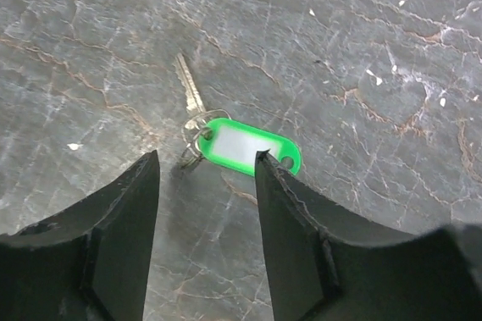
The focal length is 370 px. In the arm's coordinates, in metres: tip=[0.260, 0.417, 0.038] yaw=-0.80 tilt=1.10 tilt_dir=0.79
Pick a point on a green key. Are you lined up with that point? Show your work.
Green key: pixel (234, 141)
Where the gripper would land if lowered straight down: (209, 165)
Offset right in the image ≈ 0.012 m
Offset up in the image ≈ 0.011 m
Image right, in the arm's axes = (cos(yaw), sin(yaw)) = (cos(-0.80), sin(-0.80)) = (0.697, -0.717)
Image up, in the arm's axes = (-sin(yaw), cos(yaw)) = (0.717, 0.697)
Move = offset right × image right + offset up × image up = 0.012 × (0.697, -0.717) + 0.011 × (0.717, 0.697) = (0.016, -0.001) m
Target = tip + move = (0.260, 0.417) + (0.016, -0.001) = (0.276, 0.416) m
Distance to move = √(0.016² + (-0.001)²) = 0.016 m
Lined up (within 0.02 m)? 0.016 < 0.02, so yes
